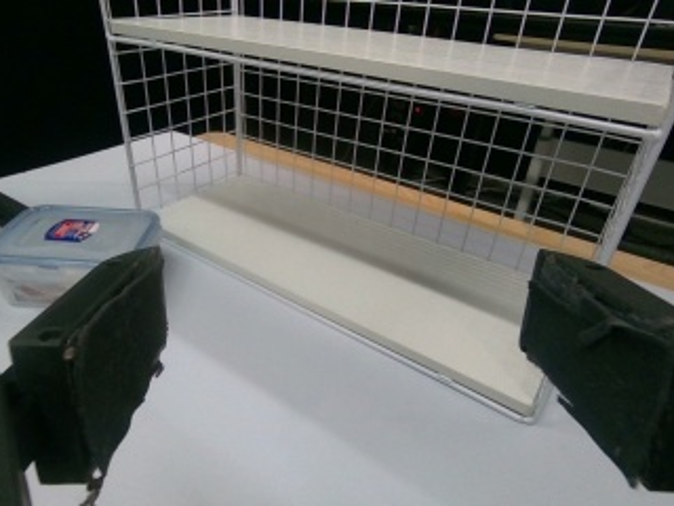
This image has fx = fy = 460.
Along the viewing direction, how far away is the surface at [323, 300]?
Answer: The surface at [323, 300] sits about 14.8 in away.
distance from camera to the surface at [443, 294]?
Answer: 15.4 in.
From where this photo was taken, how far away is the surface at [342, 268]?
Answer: Depth: 16.3 in.
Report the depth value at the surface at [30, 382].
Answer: The depth is 2.3 in.
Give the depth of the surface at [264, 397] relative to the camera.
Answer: Roughly 11.8 in from the viewpoint.
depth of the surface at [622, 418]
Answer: Approximately 2.9 in.
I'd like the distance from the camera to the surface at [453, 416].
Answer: Estimated at 11.9 in.
